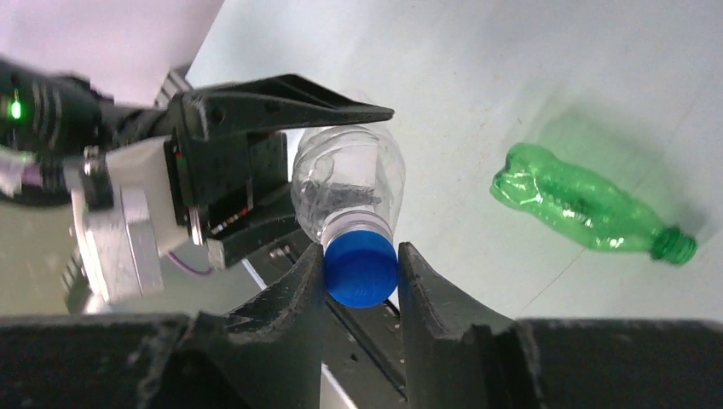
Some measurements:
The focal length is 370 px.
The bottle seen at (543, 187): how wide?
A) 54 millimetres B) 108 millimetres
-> A
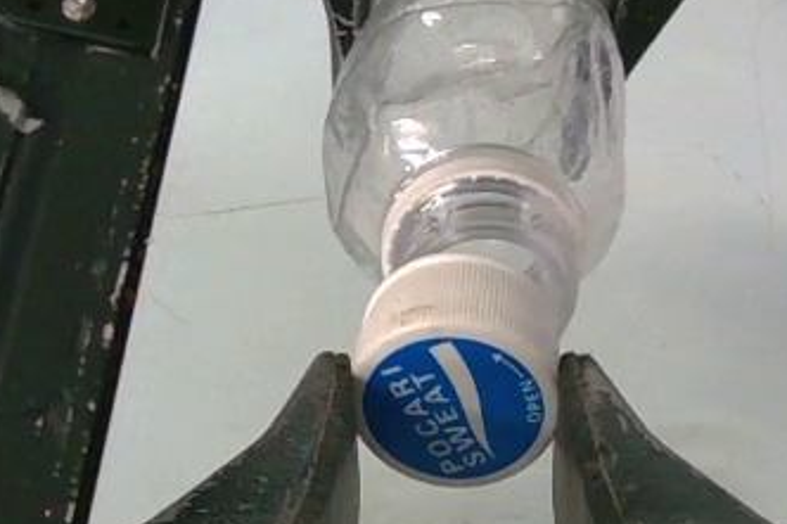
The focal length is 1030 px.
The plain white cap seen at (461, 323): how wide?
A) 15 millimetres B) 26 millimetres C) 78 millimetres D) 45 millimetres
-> B
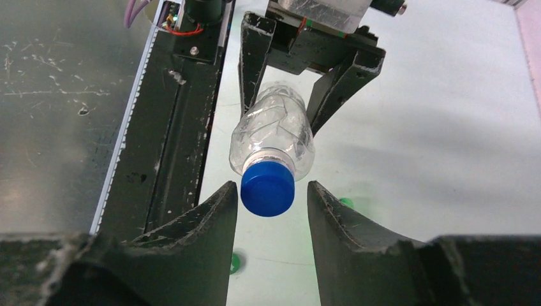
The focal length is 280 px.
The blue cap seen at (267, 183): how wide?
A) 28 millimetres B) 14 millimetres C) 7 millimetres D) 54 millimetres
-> A
